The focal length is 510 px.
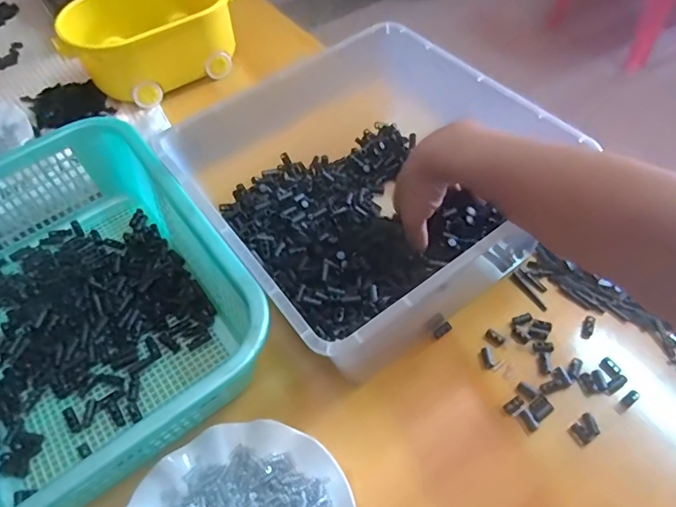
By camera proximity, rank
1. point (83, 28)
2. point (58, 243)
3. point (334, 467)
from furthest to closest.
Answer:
point (83, 28)
point (58, 243)
point (334, 467)

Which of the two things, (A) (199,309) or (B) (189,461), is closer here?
(B) (189,461)

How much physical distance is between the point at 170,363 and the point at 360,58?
398 millimetres

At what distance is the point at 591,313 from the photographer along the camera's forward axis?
481 mm

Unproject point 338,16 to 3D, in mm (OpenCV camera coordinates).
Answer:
(6, -845, 1826)

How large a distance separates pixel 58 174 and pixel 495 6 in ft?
5.63

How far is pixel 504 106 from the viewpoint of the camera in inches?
19.05

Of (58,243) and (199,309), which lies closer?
(199,309)

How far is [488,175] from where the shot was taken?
1.176 ft

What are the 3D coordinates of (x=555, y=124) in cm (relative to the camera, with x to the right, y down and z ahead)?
(19.5, -11.5, 44.4)

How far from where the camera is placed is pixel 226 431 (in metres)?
0.44

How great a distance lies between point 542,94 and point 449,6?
51.0 cm

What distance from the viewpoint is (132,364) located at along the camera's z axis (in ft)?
1.66

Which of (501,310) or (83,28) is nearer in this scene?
(501,310)

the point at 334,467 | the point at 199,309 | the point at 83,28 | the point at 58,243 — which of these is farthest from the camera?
the point at 83,28

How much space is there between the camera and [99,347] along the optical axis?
0.52 meters

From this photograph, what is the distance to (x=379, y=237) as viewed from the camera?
0.52 metres

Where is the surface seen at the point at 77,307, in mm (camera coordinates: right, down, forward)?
(-269, 56, 546)

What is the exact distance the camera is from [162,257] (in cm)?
58.0

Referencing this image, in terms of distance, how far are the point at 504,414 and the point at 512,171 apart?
0.737 ft

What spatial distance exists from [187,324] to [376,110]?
13.28 inches

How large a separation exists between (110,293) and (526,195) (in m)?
0.43

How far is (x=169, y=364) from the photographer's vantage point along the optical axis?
0.50 meters
